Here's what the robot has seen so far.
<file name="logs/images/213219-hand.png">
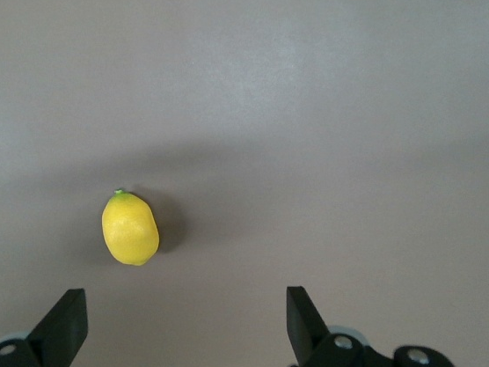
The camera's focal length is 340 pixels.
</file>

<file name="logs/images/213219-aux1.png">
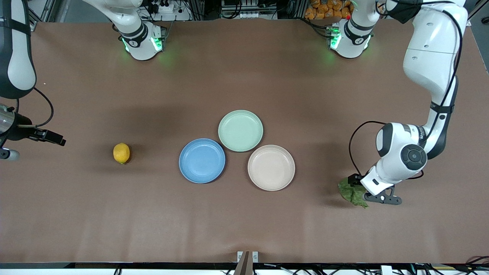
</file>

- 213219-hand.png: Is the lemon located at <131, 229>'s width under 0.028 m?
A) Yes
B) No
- B) No
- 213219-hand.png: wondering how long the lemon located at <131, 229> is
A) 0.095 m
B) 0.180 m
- A) 0.095 m
